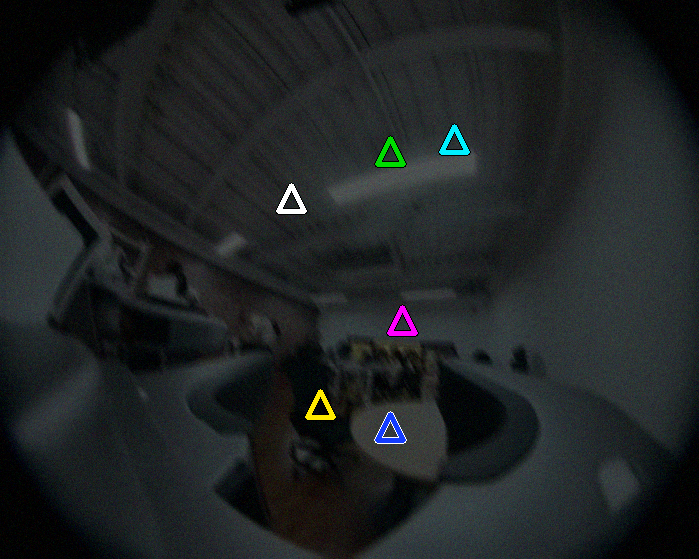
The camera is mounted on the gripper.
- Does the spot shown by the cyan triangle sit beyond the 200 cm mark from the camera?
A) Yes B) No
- B
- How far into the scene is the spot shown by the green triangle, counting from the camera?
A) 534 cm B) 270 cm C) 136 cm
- C
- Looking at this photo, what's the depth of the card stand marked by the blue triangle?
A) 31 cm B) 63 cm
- B
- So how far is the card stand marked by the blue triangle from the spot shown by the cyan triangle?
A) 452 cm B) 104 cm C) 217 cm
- C
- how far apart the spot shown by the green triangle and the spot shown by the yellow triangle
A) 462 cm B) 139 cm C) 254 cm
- C
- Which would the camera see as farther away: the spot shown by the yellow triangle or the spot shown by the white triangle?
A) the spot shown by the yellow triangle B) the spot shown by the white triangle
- B
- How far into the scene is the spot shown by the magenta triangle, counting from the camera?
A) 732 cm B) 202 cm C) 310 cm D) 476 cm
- D
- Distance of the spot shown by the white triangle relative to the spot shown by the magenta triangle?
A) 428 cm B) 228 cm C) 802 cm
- A
